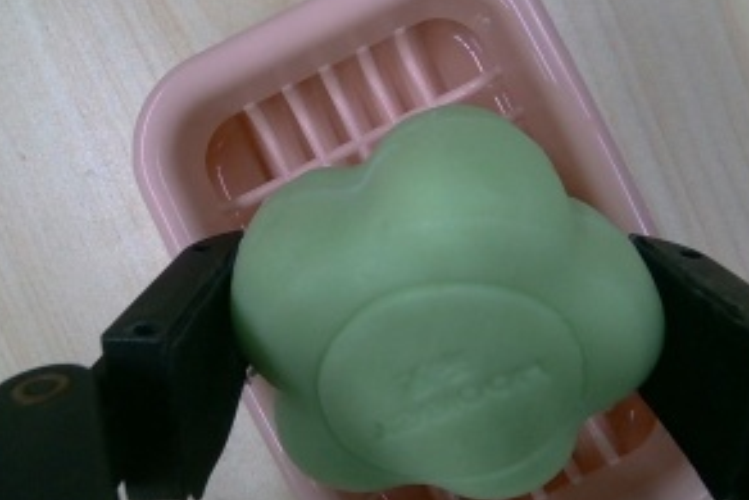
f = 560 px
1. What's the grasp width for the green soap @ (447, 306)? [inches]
2.0 inches.
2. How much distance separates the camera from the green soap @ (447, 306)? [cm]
6.4 centimetres.
